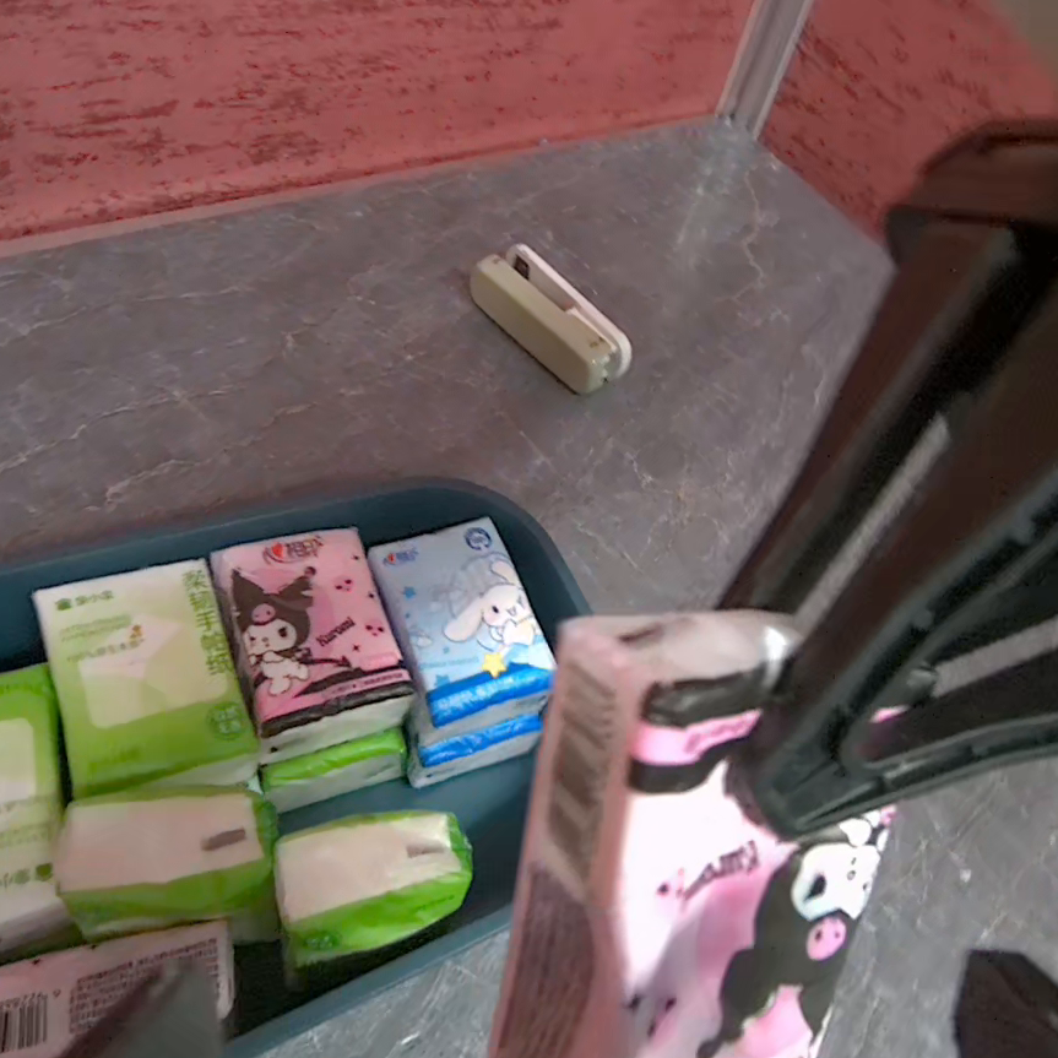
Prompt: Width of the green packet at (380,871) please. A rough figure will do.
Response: 4 cm

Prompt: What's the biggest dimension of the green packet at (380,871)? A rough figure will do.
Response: 5 cm

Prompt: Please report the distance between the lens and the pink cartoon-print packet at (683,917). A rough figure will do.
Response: 11 cm

